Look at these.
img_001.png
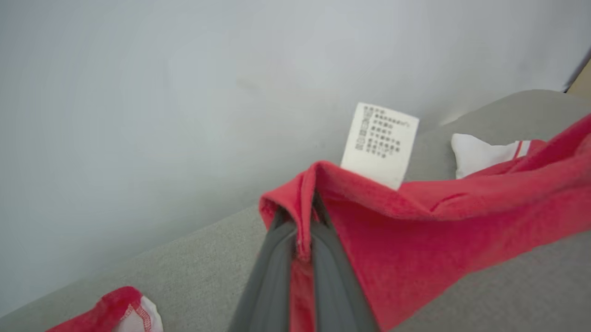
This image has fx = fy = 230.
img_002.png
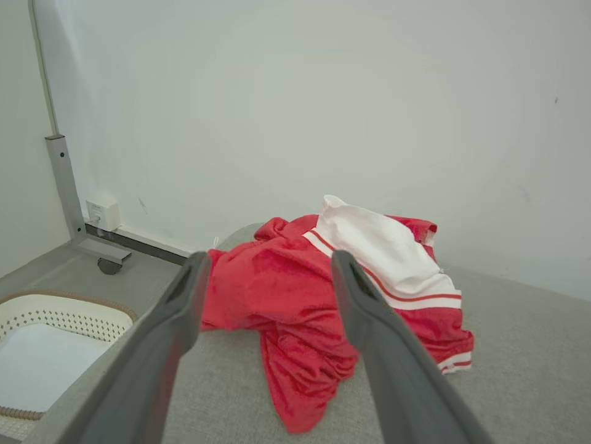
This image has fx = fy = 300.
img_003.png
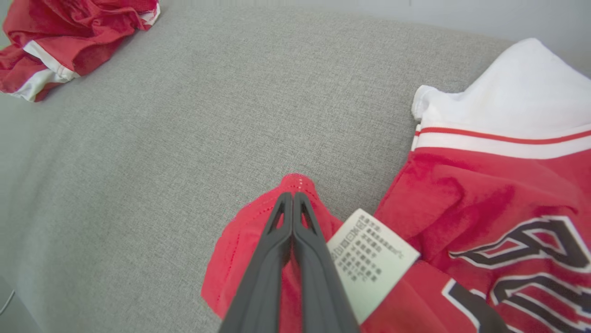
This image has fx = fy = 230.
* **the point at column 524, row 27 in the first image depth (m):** 0.508
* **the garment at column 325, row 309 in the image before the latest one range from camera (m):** 0.235
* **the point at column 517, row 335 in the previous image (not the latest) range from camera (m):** 0.324
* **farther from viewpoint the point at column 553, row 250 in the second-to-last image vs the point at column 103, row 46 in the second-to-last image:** point at column 103, row 46 in the second-to-last image
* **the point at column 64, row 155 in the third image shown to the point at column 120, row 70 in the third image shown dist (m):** 0.127
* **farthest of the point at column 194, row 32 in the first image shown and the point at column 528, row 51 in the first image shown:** point at column 528, row 51 in the first image shown
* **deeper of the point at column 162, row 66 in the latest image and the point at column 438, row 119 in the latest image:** point at column 162, row 66 in the latest image
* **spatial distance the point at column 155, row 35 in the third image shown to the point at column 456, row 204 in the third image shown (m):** 0.398
